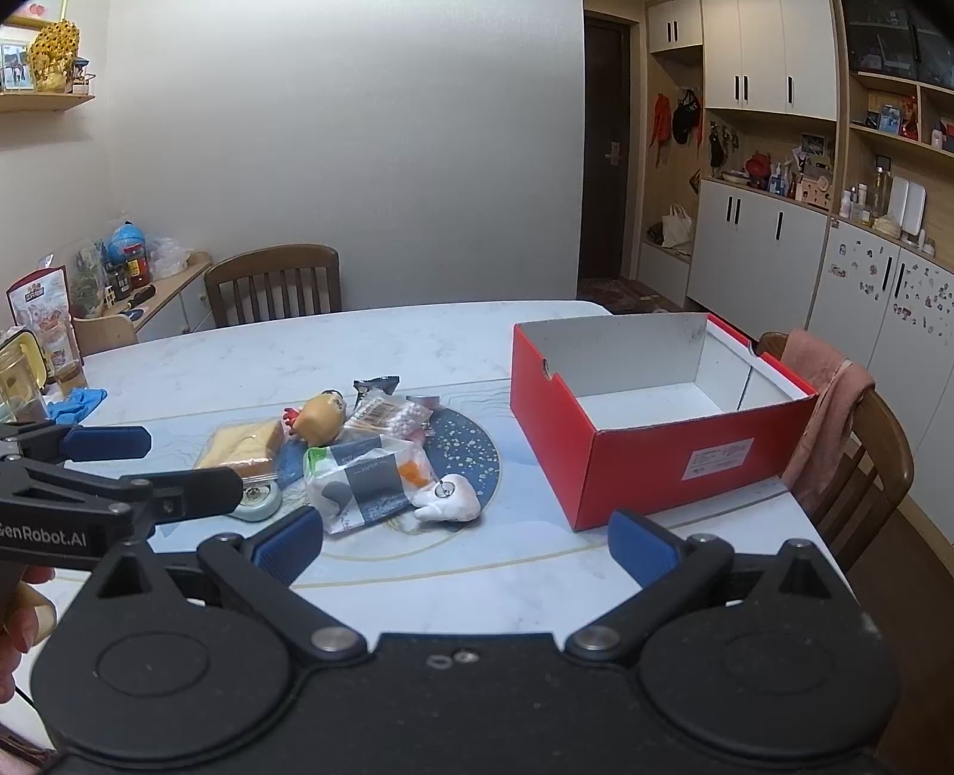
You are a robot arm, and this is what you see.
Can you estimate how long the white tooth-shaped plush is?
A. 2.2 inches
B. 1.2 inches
A.
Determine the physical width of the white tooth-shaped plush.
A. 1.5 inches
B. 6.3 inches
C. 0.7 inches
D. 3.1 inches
A.
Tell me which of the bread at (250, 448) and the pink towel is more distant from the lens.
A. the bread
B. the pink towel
B.
